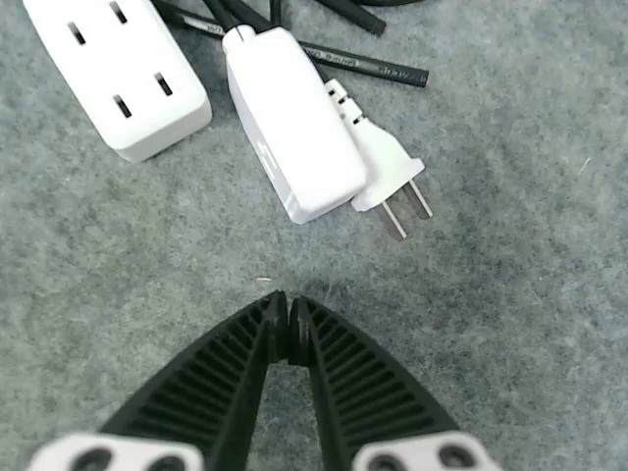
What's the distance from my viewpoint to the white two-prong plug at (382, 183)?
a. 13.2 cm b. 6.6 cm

a

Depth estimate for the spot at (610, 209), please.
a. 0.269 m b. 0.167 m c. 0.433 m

b

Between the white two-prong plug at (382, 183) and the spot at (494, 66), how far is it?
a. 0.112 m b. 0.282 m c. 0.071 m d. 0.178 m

c

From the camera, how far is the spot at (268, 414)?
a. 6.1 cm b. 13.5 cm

b

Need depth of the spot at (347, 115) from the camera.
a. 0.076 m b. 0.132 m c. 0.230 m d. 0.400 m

b

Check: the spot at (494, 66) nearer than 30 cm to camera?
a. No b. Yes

b

